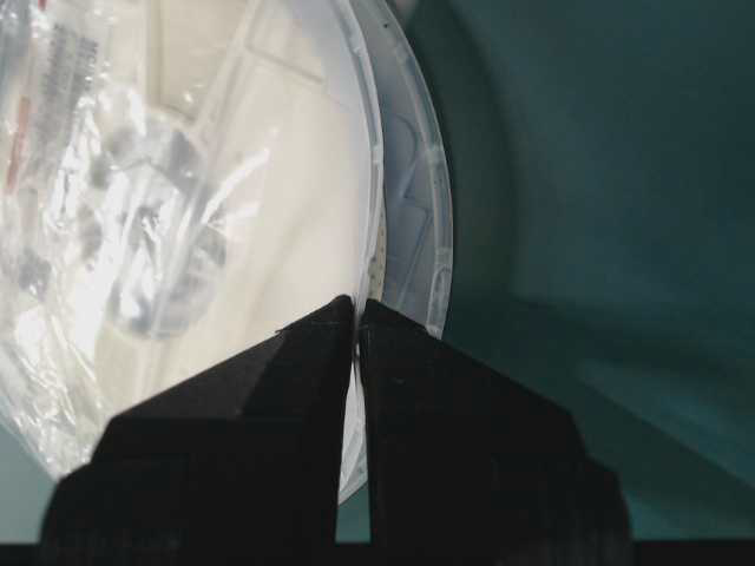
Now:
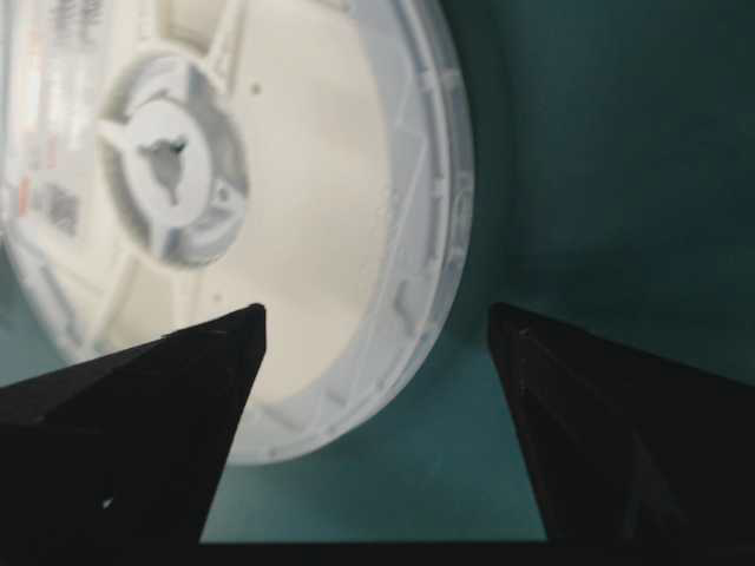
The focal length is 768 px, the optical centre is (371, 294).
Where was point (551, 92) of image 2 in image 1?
out of view
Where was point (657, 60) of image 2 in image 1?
out of view
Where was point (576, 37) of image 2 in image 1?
out of view
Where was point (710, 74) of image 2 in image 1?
out of view
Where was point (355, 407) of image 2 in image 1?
out of view
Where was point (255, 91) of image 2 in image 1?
moved
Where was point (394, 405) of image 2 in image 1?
out of view
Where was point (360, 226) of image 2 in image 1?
out of view
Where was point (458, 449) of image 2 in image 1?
out of view
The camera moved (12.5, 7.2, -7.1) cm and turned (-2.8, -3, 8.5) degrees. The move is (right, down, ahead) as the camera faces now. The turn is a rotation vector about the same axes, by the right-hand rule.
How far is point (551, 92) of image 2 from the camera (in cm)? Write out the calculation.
Match in image 1: out of view, so can't triangulate
Estimated depth: about 15.2 cm
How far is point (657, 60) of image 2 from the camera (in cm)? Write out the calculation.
Match in image 1: out of view, so can't triangulate
Estimated depth: about 13.9 cm
